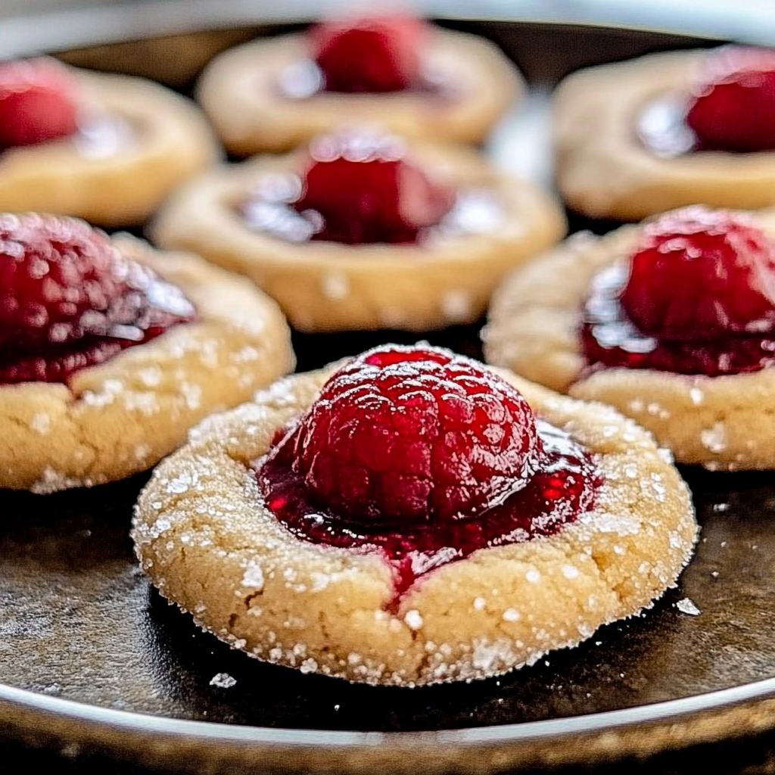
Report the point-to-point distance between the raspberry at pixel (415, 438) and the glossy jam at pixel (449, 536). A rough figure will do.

1 cm

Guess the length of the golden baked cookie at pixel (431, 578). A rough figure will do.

5 cm

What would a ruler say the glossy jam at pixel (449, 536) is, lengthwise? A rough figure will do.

3 cm

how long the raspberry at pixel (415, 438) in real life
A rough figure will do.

2 cm

